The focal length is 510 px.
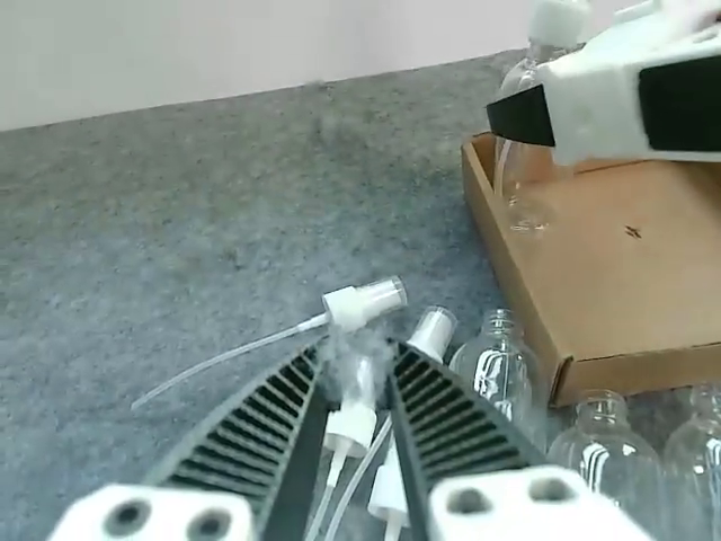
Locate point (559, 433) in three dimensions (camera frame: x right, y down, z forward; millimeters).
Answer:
(87, 71, 222)

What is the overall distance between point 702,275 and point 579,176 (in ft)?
0.310

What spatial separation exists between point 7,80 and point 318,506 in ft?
1.426

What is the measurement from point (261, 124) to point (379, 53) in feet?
0.380

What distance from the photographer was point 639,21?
0.189 m

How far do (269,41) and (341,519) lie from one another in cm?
36.1

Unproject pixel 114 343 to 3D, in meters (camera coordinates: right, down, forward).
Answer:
(-0.137, 0.042, 0.287)

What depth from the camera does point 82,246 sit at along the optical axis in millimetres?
343

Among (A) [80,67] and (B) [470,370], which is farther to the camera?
(A) [80,67]

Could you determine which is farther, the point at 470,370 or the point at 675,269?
the point at 675,269

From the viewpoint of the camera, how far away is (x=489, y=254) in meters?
0.286

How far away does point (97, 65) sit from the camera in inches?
16.66

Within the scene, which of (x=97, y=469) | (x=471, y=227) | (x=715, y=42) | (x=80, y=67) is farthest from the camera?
(x=80, y=67)

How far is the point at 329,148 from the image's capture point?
38.2cm

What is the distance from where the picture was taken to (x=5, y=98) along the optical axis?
0.438 metres

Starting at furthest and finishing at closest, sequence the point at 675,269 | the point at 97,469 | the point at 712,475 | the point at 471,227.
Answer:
the point at 471,227
the point at 675,269
the point at 97,469
the point at 712,475

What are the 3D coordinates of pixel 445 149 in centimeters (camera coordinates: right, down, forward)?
(6.2, -8.6, 36.4)

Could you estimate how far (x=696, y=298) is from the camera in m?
0.258

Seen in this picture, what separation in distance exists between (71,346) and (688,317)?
32.7cm

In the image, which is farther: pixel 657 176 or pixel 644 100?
pixel 657 176

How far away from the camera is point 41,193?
1.273 feet

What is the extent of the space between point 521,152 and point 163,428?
241 millimetres

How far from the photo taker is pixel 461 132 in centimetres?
37.4
